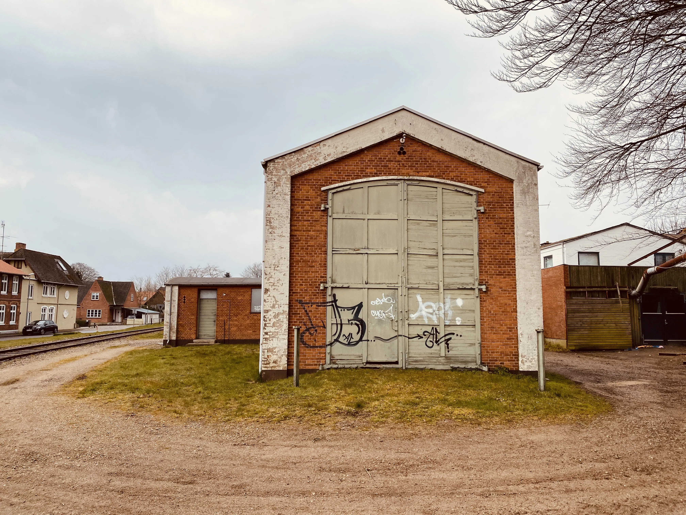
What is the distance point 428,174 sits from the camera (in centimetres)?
1045

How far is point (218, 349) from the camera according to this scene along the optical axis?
1778 centimetres

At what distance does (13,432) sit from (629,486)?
8.20 m

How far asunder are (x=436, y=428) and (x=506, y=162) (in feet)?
22.3

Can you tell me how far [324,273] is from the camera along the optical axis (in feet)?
33.1

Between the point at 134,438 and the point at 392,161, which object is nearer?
the point at 134,438

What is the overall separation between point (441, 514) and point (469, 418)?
3.17 metres

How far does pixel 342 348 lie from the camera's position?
9930 mm

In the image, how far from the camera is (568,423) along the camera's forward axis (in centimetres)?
656

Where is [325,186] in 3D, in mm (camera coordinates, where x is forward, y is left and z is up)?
(10344, 430, 1731)

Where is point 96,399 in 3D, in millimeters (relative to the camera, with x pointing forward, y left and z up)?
(8516, 4960, -2859)

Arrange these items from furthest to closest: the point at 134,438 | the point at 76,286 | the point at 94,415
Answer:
the point at 76,286 → the point at 94,415 → the point at 134,438

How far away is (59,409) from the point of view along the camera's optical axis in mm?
7789

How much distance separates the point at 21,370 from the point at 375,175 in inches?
493

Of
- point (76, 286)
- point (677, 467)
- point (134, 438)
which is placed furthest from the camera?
point (76, 286)

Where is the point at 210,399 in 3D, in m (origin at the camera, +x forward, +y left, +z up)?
(8.38, 2.63, -2.81)

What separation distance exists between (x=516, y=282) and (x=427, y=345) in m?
2.57

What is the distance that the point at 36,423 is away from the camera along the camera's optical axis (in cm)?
691

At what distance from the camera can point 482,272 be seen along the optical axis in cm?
1011

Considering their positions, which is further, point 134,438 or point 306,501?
point 134,438

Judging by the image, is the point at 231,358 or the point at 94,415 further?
the point at 231,358

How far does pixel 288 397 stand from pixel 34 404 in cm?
504

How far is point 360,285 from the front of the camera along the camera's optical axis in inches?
398
